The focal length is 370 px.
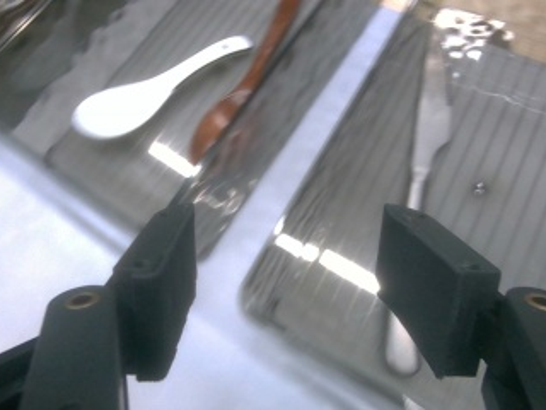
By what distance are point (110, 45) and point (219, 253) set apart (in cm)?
20.0

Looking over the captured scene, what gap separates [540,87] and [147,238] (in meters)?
0.27

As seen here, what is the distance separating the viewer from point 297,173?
0.24m

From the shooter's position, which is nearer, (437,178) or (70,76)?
(437,178)

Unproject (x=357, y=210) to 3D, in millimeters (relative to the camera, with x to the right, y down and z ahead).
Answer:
(51, 4, 228)

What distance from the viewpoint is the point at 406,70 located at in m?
0.26

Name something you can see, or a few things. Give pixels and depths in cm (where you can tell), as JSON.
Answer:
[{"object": "silver knife", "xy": [425, 128], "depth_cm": 24.1}, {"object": "white spoon", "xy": [151, 87], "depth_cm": 25.7}, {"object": "brown spoon", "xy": [241, 94]}]

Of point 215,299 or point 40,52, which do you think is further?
point 40,52

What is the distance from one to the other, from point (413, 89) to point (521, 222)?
105 millimetres

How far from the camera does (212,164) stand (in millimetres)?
170

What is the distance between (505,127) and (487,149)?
20mm

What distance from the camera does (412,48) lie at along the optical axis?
0.864 ft

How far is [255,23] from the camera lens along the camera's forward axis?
11.29 inches

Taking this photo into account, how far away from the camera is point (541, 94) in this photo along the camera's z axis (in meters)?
0.24

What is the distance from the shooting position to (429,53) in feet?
0.85

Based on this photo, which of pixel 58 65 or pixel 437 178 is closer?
pixel 437 178

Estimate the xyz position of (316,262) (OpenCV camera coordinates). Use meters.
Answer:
(0.025, 0.033, 0.219)

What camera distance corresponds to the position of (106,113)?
246 mm
